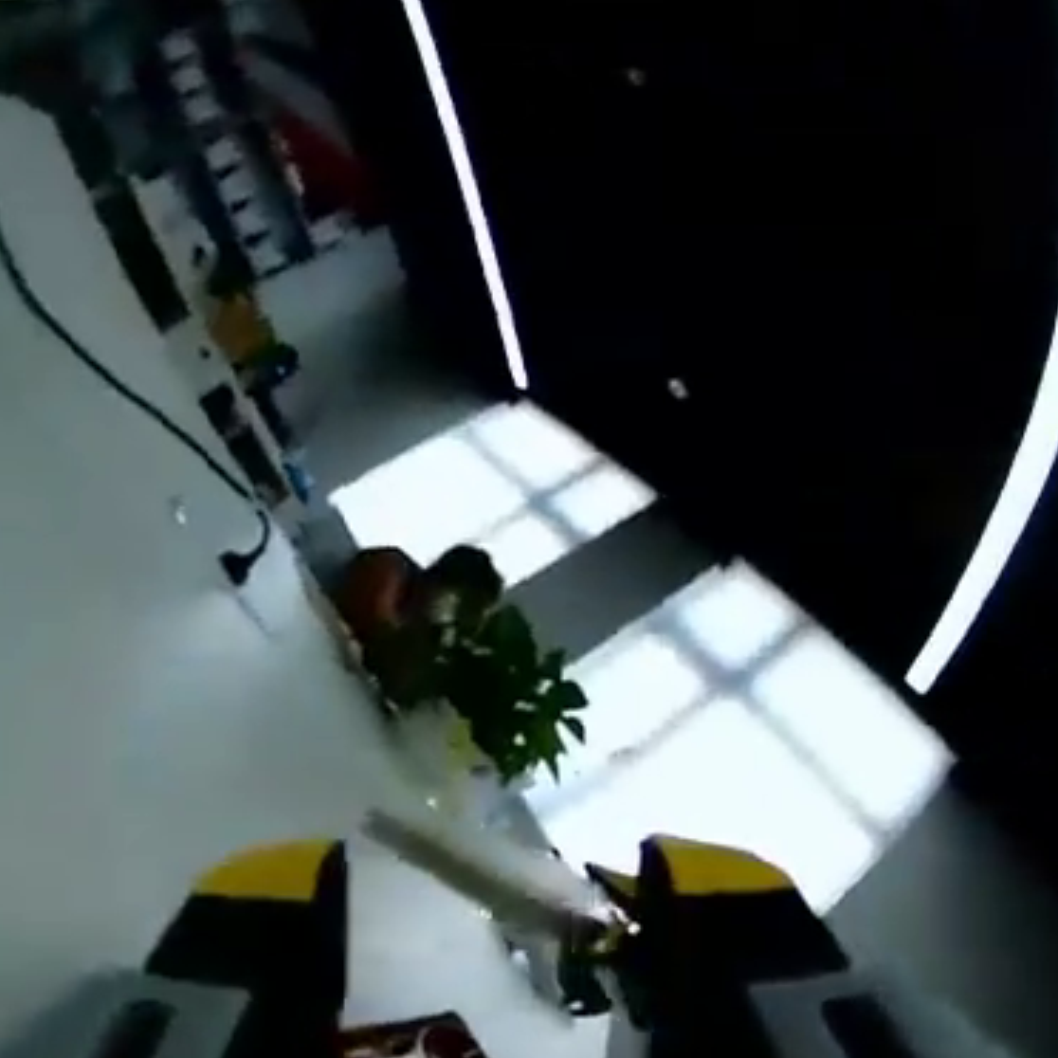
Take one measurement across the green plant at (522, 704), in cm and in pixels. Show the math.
Physical span ≈ 30.5 cm
Edge pixels: (469, 631), (560, 755)
Span in pixels = sqrt((560 - 469)^2 + (755 - 631)^2) = 154 px
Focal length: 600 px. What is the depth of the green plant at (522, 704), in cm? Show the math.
Depth = focal length * physical span / span in pixels = 600 * 30.5 / 154 = 118.8 cm
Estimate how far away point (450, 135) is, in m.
2.96
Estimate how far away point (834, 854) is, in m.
2.18
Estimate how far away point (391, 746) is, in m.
0.99
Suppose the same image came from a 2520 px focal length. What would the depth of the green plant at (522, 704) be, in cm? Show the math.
Depth = focal length * physical span / span in pixels = 2520 * 30.5 / 154 = 499.1 cm
